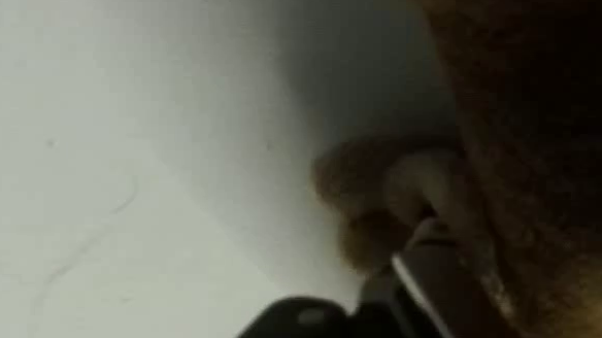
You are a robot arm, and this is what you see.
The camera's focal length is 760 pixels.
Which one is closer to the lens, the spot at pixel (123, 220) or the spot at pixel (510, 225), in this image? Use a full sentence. For the spot at pixel (123, 220) versus the spot at pixel (510, 225), closer to the camera is the spot at pixel (510, 225).
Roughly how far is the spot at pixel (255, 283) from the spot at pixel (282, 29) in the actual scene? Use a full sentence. distance from the spot at pixel (255, 283) to the spot at pixel (282, 29) is roughly 7.0 centimetres
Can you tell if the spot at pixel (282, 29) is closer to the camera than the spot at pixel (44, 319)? Yep
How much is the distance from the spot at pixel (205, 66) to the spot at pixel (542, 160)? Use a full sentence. The 3D distance between the spot at pixel (205, 66) and the spot at pixel (542, 160) comes to 9.4 centimetres.
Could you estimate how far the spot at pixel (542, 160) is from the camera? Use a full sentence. The camera sees the spot at pixel (542, 160) at a depth of 12.4 centimetres.
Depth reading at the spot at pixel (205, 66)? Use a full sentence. The distance from the camera to the spot at pixel (205, 66) is 18.8 centimetres.
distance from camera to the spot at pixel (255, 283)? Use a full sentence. Looking through the camera, the spot at pixel (255, 283) is about 20.8 centimetres away.
